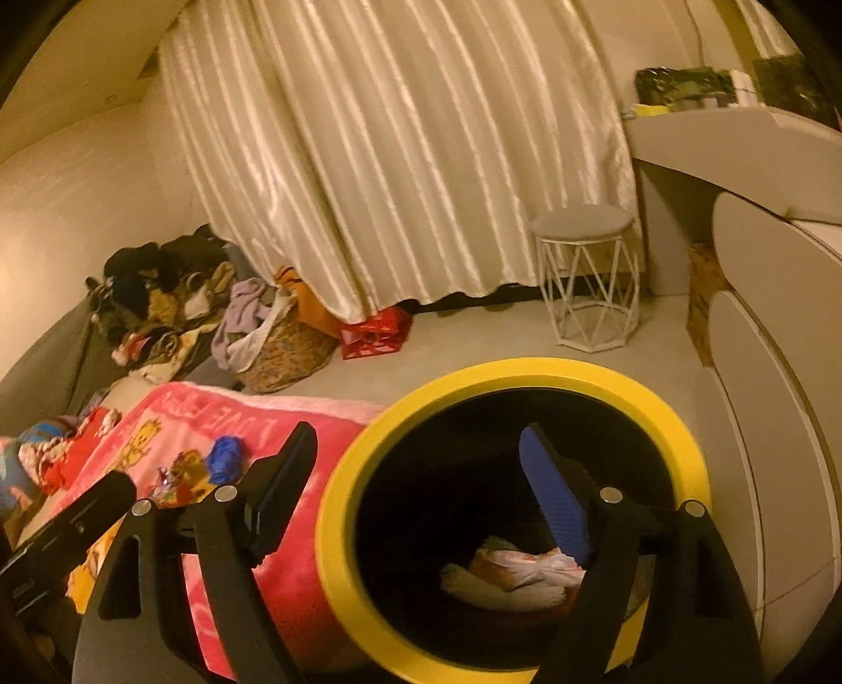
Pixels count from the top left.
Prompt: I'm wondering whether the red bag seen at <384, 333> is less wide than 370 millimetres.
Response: Yep.

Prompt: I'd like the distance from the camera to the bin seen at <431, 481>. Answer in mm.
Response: Approx. 284 millimetres.

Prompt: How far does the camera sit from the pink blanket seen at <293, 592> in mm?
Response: Approx. 185 millimetres.

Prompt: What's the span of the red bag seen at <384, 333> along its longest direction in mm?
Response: Approx. 348 millimetres.

